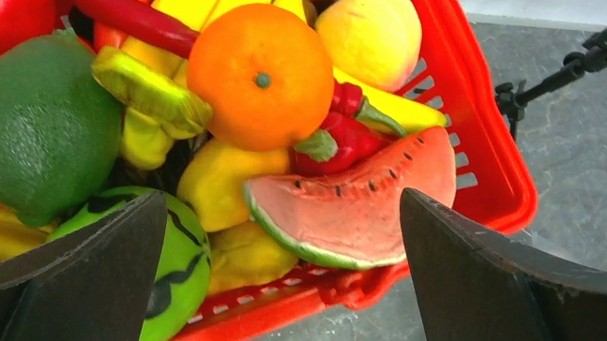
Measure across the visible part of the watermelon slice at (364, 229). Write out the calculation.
True size: about 5.4 cm
Edges: (348, 170), (375, 266)
Size in pixels = sqrt((375 - 348)^2 + (266 - 170)^2) = 100 px
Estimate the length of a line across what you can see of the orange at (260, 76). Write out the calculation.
True size: about 7.1 cm
Edges: (229, 11), (293, 143)
Size in pixels = sqrt((293 - 229)^2 + (143 - 11)^2) = 147 px
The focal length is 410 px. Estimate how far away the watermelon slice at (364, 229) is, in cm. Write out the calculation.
Depth = focal length * true size / size in pixels = 410 * 5.4 / 100 = 22.1 cm
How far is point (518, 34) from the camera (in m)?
0.636
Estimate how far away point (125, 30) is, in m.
0.252
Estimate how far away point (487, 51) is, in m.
0.611
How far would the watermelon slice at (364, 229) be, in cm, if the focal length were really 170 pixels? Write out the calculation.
Depth = focal length * true size / size in pixels = 170 * 5.4 / 100 = 9.2 cm
